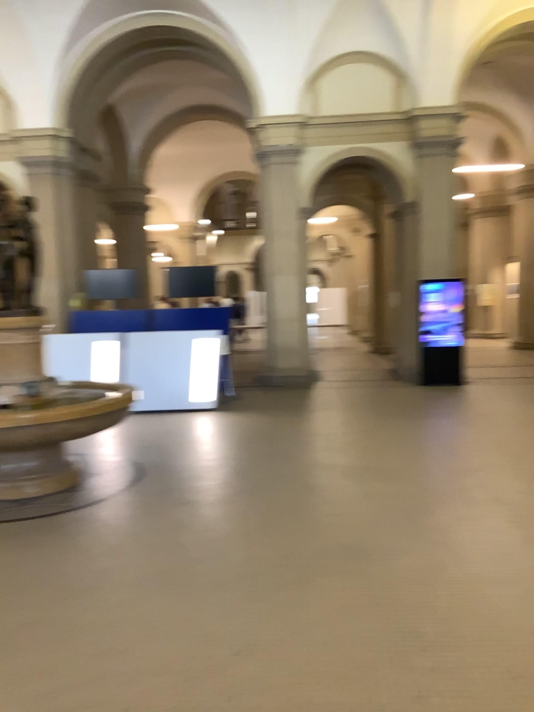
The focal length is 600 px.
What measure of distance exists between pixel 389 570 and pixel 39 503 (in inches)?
108

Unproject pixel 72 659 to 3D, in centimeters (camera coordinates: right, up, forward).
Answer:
(-87, -139, 266)

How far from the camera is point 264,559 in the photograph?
3.59 metres

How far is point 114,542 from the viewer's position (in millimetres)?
3912

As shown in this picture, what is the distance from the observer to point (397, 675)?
2.47m

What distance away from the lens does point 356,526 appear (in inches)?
161

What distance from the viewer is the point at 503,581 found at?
3.26m

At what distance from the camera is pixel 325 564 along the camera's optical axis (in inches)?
138

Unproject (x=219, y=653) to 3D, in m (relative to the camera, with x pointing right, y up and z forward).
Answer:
(-0.21, -1.37, 2.67)

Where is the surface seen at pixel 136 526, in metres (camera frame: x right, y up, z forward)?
(-0.91, -1.25, 4.18)

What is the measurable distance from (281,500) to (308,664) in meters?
2.04

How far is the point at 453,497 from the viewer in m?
4.55

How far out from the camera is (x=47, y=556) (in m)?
3.74

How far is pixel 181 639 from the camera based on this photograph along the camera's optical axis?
9.13 ft
